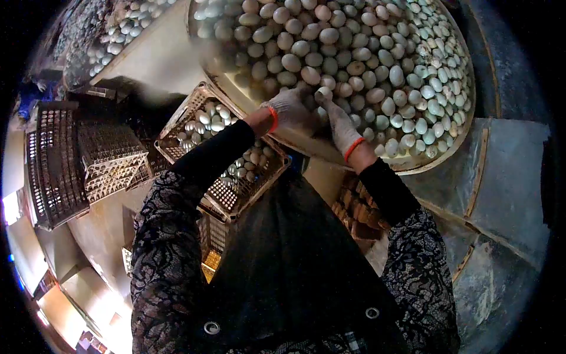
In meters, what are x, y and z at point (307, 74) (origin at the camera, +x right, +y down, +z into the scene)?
(0.063, -0.247, 0.359)

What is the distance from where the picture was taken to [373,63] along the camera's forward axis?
0.342 metres

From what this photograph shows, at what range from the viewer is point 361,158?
1.073 ft

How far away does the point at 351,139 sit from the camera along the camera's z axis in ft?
1.071

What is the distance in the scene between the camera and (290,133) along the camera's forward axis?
1.245 ft

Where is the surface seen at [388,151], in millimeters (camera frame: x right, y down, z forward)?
(283, -78, 406)

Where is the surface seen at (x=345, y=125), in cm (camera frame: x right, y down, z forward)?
(13.1, -11.0, 32.8)

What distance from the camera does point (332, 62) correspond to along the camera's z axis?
1.161ft

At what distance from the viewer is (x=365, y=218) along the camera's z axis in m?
1.000

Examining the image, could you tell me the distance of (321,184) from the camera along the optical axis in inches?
52.00

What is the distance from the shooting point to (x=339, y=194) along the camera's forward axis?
1.304m

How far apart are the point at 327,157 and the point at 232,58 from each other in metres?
0.324

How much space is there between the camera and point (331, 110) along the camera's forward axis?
0.333m
